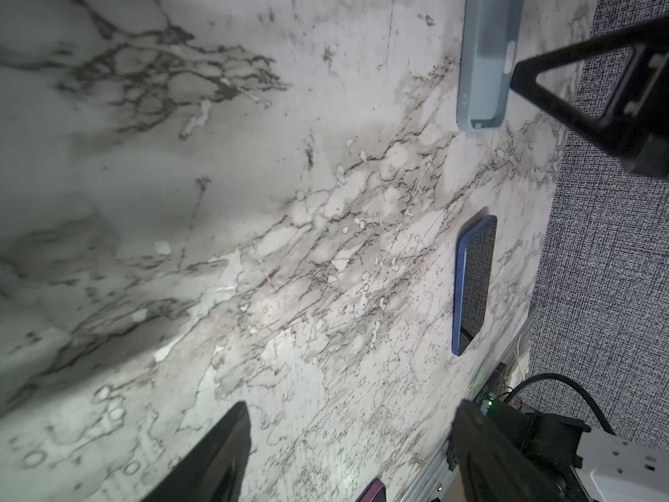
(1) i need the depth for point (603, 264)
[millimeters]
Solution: Point (603, 264) sits about 515 mm away.
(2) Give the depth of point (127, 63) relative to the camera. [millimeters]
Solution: About 86 mm from the camera.
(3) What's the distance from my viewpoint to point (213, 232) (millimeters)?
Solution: Depth: 112 mm.
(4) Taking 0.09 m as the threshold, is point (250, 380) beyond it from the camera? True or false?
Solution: true
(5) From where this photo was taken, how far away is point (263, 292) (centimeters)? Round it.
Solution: Roughly 13 cm.
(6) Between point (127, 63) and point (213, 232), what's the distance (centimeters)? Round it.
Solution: Somewhere around 5 cm.
